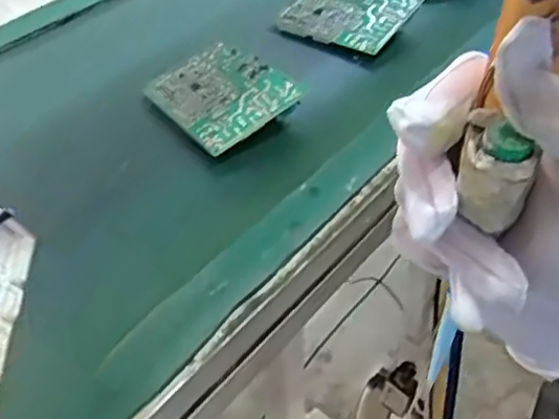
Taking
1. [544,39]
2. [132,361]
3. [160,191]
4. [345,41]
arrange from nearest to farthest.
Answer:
1. [544,39]
2. [132,361]
3. [160,191]
4. [345,41]

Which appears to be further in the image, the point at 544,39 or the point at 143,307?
the point at 143,307

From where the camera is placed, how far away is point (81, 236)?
0.617 meters

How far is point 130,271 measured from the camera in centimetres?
62.6

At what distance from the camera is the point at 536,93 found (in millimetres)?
200

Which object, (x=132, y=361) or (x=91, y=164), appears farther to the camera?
(x=91, y=164)

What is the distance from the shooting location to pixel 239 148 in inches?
22.30

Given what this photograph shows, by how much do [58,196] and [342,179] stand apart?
0.847 feet

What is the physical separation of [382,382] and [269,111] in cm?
45.4

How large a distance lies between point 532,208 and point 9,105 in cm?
62.3

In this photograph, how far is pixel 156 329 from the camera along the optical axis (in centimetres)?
43.8

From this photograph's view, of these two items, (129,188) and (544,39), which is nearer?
(544,39)

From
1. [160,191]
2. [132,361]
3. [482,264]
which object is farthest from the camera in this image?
[160,191]

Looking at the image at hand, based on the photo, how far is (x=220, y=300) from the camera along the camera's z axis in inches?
17.52

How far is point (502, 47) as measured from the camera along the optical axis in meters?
0.195

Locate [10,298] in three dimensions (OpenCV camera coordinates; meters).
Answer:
(-0.159, 0.051, 0.428)

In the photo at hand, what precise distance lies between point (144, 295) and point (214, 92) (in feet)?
0.626

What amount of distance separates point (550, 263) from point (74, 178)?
17.98 inches

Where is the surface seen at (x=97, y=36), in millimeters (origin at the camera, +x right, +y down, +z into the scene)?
(-212, -203, 801)

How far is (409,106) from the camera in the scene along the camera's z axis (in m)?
0.217

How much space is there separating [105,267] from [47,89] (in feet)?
0.800

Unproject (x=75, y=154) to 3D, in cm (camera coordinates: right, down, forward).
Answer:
(-17.2, -4.8, 59.2)

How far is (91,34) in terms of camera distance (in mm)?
791
